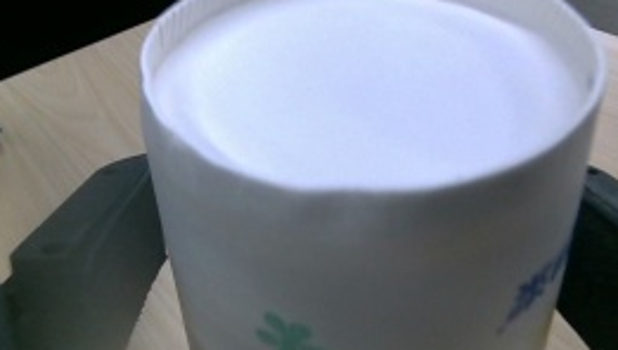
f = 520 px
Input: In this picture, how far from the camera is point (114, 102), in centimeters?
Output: Estimated at 39.1 centimeters.
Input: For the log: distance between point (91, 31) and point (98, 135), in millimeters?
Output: I'd say 516 millimeters.
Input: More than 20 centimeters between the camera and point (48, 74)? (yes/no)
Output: Yes
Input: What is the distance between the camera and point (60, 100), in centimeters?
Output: About 40.3 centimeters from the camera.
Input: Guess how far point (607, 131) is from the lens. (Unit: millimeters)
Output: About 321 millimeters from the camera.
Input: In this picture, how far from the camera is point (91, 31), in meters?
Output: Roughly 0.797 meters.
